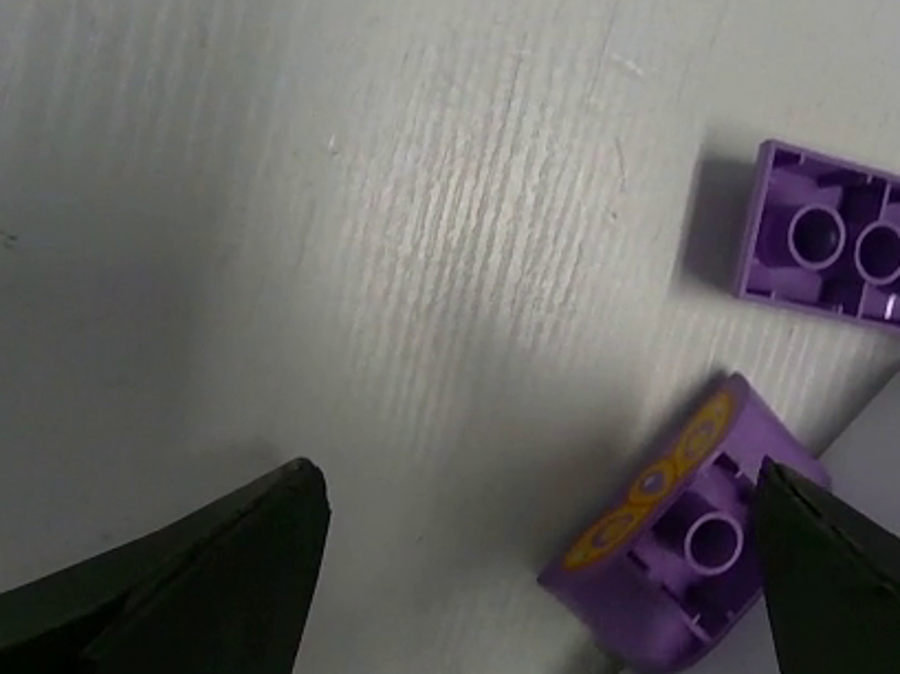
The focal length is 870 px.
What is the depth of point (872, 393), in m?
0.207
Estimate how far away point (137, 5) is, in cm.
15.1
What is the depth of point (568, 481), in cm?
18.8
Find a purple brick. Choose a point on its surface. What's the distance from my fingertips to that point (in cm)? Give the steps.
Where the fingertips would meet: at (538, 481), depth ≈ 14.9 cm
Purple brick: at (850, 241), depth ≈ 17.7 cm
Forward = object depth - fingertip depth = 17.7 - 14.9 = 2.8 cm
Right of the fingertips ≈ 6.3 cm
Down from the fingertips ≈ -4.6 cm
Straight-line distance = sqrt(forward^2 + right^2 + down^2) = sqrt(2.8^2 + 6.3^2 + (-4.6)^2) = 8.3 cm
